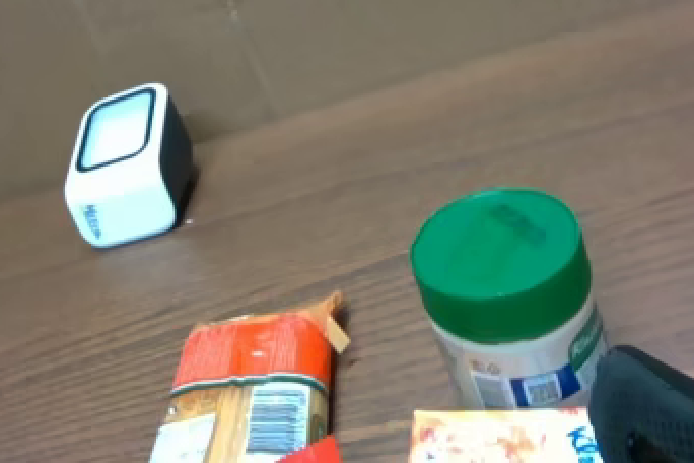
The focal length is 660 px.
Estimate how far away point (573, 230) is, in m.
0.24
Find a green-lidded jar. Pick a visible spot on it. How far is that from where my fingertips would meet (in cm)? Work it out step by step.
Where the fingertips would meet: at (278, 377), depth ≈ 9.5 cm
Green-lidded jar: at (500, 258), depth ≈ 24.7 cm
Ahead = object depth - fingertip depth = 24.7 - 9.5 = 15.2 cm
Right of the fingertips ≈ 8.3 cm
Down from the fingertips ≈ 1.2 cm
Straight-line distance = √(ahead² + right² + down²) = √(15.2² + 8.3² + 1.2²) = 17.4 cm
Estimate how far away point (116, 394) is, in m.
0.39
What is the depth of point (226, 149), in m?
0.65
